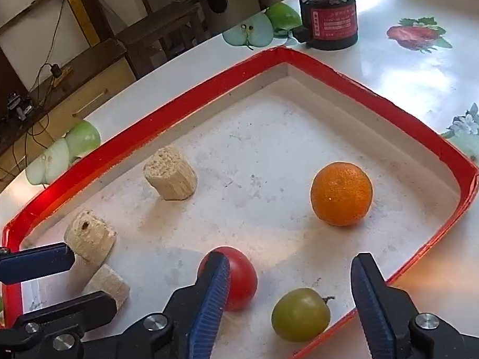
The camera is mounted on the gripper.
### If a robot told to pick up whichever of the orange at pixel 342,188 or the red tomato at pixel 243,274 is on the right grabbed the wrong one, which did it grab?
The red tomato

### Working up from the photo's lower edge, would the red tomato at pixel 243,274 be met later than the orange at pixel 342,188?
No

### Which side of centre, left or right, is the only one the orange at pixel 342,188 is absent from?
Left

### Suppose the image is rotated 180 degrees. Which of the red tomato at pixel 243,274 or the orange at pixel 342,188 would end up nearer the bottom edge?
The orange

